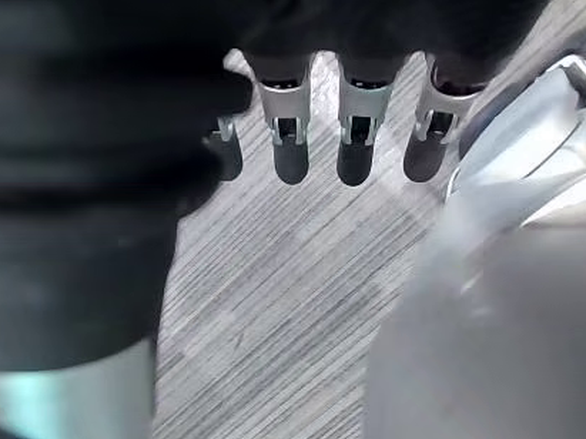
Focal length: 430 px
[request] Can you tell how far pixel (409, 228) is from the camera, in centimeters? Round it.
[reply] Approximately 55 centimeters.
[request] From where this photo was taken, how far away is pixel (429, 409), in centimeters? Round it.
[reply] Approximately 15 centimeters.
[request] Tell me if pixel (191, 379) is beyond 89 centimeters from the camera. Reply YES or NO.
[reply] NO.
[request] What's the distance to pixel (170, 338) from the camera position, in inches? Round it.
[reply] Approximately 24 inches.
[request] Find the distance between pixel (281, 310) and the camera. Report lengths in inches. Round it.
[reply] Approximately 23 inches.
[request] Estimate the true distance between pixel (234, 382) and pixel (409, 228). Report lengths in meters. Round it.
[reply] Approximately 0.32 meters.
